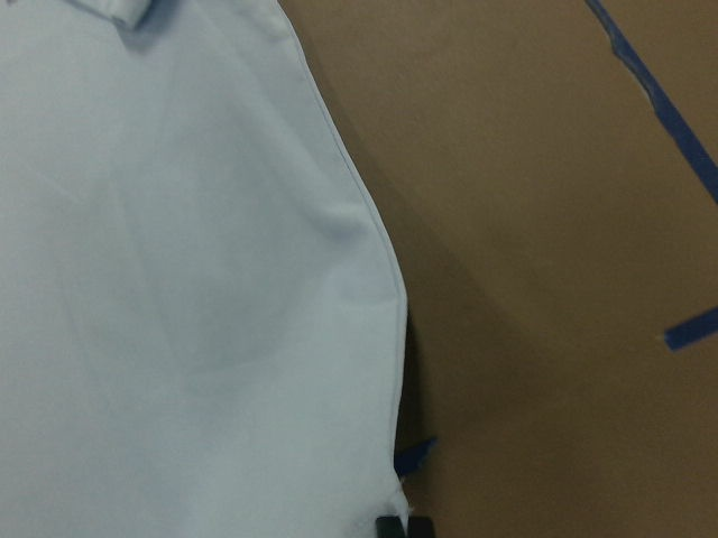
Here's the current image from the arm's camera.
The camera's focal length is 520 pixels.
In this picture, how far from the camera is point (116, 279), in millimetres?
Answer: 311 millimetres.
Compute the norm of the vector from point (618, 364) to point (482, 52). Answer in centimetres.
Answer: 18.2 centimetres.
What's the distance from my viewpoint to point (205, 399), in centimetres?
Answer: 28.4 centimetres.
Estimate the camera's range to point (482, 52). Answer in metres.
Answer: 0.293 metres.
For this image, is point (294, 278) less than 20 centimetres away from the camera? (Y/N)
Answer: N.
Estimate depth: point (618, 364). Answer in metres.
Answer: 0.246 metres.
